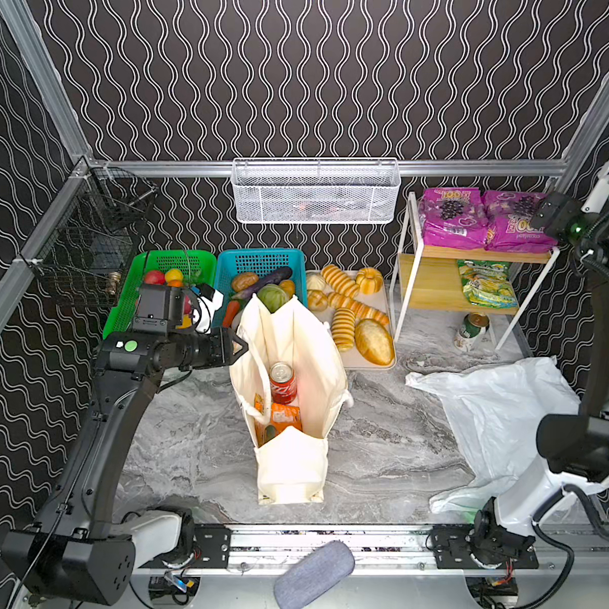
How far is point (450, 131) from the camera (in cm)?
91.2
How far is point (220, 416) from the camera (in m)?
0.938
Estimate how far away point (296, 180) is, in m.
0.603
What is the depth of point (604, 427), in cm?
44.3
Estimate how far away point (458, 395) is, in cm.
93.7
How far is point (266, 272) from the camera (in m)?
1.216
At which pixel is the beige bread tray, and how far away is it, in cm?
(354, 304), 112.8 cm
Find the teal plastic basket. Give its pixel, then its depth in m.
(230, 262), 1.173 m
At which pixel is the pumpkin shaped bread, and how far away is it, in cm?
(370, 280), 117.2 cm
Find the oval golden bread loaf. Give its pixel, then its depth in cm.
(373, 339), 102.0 cm
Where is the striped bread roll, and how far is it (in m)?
(343, 321), 1.090 m
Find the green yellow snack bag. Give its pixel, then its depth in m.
(491, 284), 0.969 m
